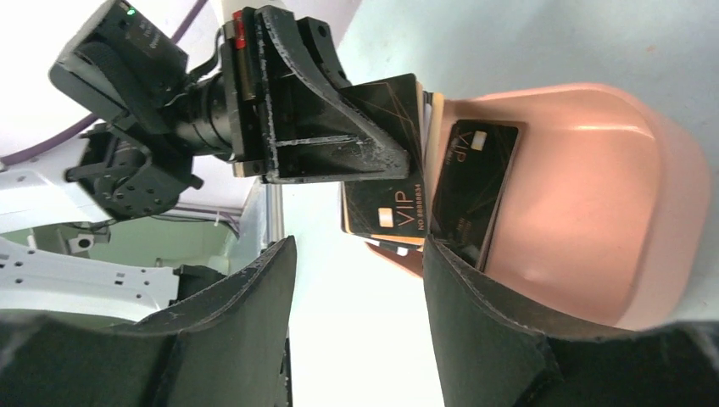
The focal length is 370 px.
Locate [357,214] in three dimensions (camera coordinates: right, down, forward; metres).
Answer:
(-0.003, 0.006, 0.217)

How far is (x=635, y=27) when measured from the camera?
6.28 inches

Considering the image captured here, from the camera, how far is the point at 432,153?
0.192 metres

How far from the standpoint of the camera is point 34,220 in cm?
29.5

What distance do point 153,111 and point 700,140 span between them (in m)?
0.295

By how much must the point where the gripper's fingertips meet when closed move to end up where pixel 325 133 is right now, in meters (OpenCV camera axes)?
(-0.020, -0.057, 0.061)

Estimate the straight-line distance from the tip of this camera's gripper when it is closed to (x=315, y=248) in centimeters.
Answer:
30.6

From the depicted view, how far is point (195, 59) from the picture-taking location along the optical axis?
519mm

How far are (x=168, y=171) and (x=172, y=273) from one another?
250mm

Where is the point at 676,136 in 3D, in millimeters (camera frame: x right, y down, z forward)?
(100, -21, 115)

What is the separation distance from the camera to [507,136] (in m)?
0.200

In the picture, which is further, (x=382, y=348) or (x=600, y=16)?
(x=382, y=348)

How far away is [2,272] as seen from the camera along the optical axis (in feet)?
1.179

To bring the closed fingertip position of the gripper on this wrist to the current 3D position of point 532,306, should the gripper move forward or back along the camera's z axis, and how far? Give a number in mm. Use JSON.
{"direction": "back", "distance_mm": 70}

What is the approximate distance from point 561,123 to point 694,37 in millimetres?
54

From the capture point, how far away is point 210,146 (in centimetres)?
26.3

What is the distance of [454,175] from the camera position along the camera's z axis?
0.235m

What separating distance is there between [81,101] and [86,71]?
0.027 meters

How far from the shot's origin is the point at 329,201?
1.415 ft

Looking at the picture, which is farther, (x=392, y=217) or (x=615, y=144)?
(x=392, y=217)

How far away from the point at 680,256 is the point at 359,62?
358mm

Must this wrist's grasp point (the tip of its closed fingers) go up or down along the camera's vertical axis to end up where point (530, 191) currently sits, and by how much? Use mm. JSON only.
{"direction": "up", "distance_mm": 23}

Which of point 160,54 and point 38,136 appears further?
point 38,136

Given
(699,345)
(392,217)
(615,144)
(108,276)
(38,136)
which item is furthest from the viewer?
(38,136)

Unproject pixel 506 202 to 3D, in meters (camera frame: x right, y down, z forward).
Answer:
(0.079, -0.001, 0.201)

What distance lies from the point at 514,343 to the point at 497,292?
29mm

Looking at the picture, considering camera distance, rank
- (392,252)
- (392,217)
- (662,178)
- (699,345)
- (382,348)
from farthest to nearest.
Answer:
(382,348) → (392,252) → (392,217) → (662,178) → (699,345)
